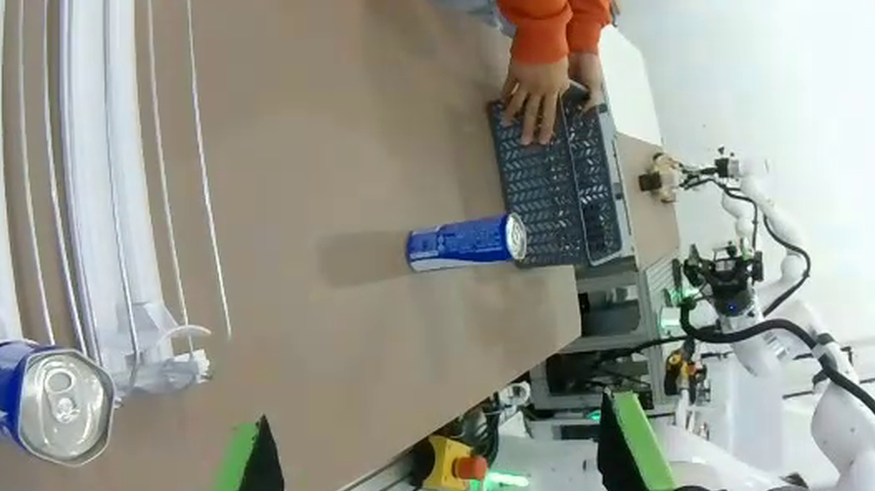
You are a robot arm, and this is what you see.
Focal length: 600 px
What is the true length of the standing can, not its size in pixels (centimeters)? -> 14.5
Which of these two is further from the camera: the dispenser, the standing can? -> standing can
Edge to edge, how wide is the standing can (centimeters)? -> 4.8
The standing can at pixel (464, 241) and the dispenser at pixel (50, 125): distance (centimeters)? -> 43.5
